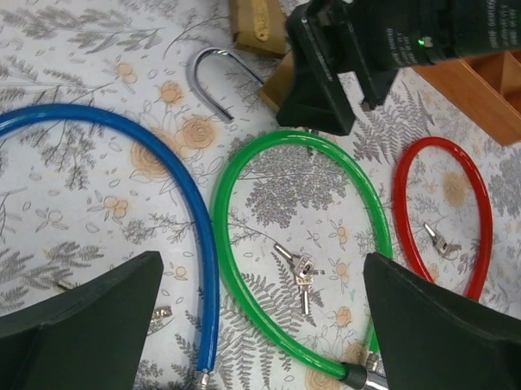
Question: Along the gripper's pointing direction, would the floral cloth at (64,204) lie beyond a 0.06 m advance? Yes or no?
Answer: yes

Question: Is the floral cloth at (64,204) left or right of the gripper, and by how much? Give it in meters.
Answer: left: 0.137 m

